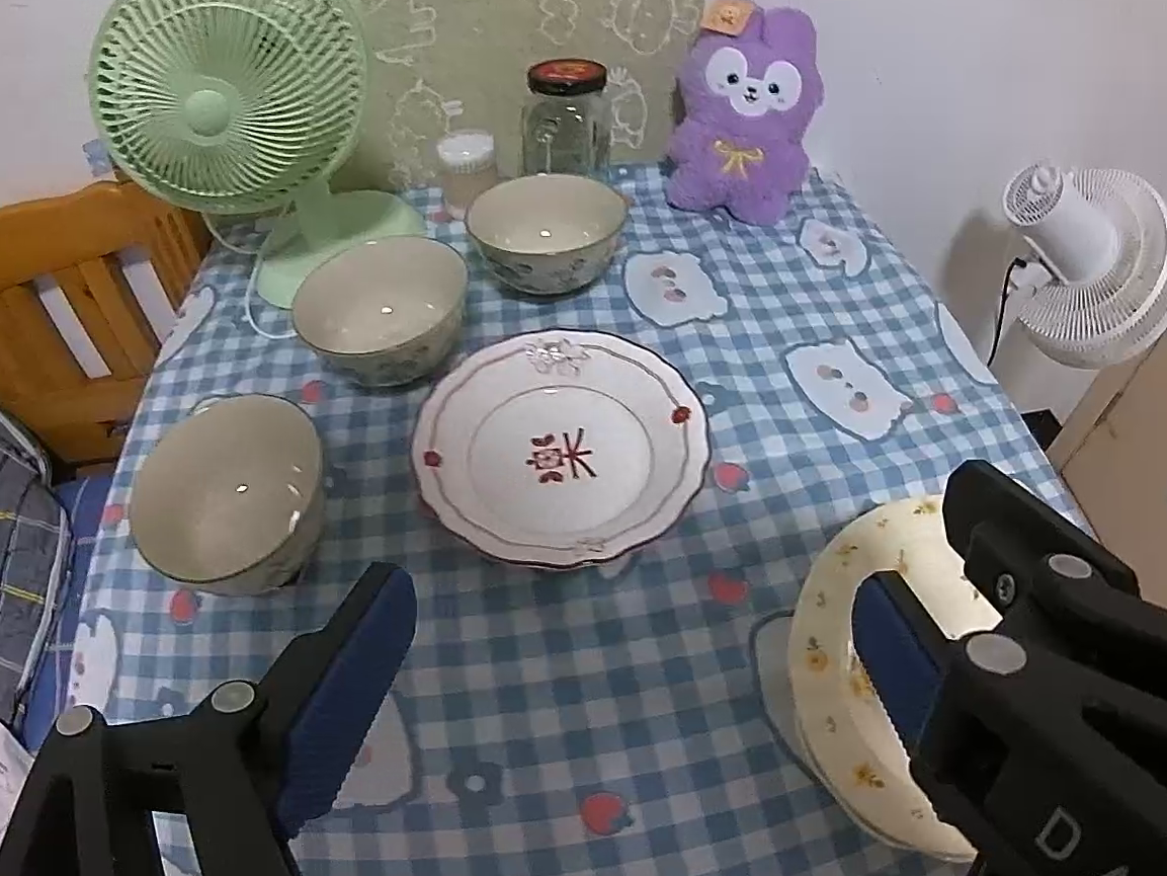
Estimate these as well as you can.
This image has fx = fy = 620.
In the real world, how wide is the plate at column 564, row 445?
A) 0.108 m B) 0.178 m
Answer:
B
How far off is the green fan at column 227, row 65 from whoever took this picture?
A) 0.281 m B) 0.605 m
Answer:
A
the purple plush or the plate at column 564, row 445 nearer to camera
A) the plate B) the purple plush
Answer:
A
